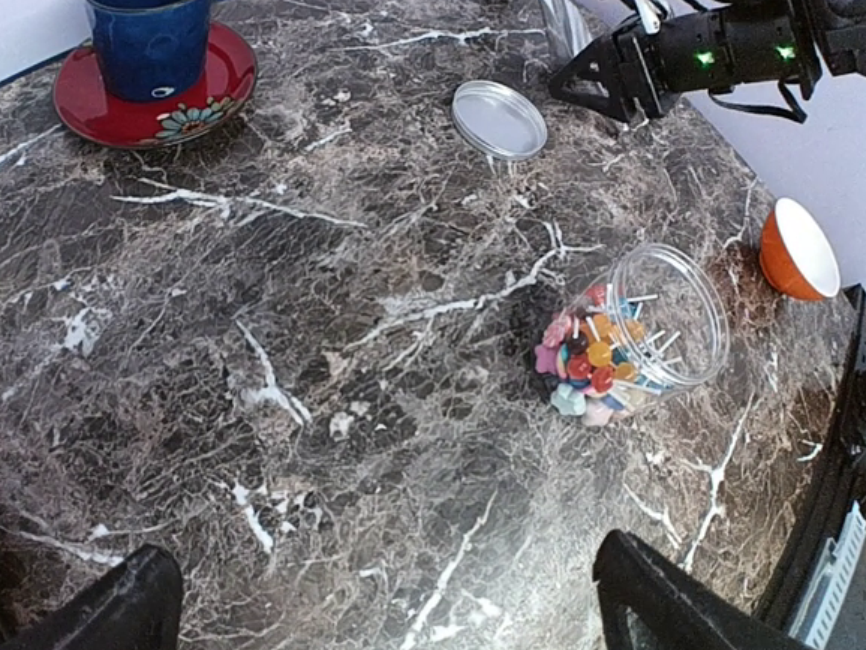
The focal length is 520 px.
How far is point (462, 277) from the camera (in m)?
0.338
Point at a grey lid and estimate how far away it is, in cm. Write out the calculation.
Position in the image: (499, 122)
Opposite edges: (455, 95), (542, 147)
Size in pixels = sqrt((542 - 455)^2 + (147 - 95)^2) = 101 px
Physical size: about 8.7 cm
Distance = focal length * physical size / size in pixels = 520 * 8.7 / 101 = 44.8 cm
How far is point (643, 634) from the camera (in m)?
0.074
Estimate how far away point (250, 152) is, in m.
0.342
